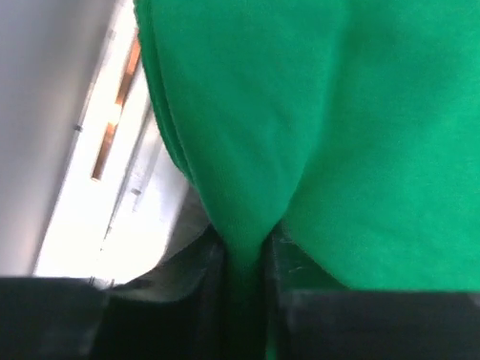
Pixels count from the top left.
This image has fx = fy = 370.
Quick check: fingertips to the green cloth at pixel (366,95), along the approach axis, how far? 4.3 centimeters
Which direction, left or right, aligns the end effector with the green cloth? right
